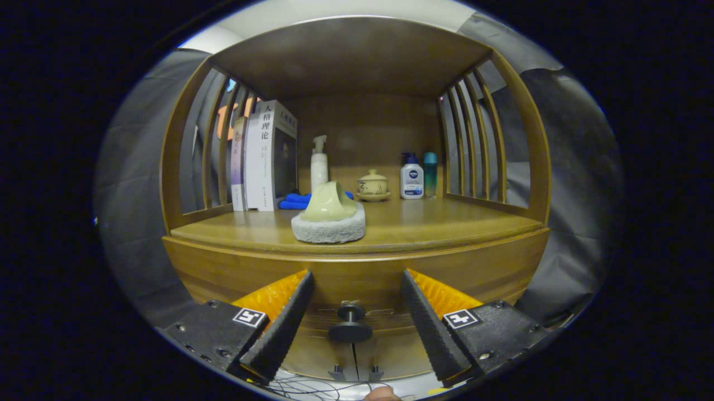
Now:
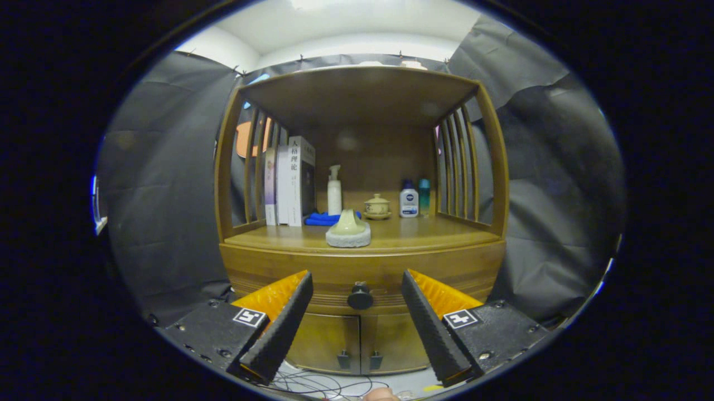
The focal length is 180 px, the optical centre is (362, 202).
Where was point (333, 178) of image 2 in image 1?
[318, 151]
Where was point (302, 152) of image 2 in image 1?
[277, 118]
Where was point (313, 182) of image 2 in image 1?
[294, 158]
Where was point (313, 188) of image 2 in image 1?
[293, 164]
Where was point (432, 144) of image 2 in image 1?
[437, 115]
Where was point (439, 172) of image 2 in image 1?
[447, 146]
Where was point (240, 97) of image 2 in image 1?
[208, 64]
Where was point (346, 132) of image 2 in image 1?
[335, 101]
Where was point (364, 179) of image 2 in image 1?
[357, 153]
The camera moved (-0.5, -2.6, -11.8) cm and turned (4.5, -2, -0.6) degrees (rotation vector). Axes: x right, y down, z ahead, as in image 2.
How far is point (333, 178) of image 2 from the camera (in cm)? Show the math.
Match in image 1: (318, 151)
Lens distortion: too large to triangulate
Estimated depth ~ 57.4 cm
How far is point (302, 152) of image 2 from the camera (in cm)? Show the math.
Match in image 1: (277, 118)
Lens distortion: too large to triangulate
Estimated depth ~ 45.4 cm
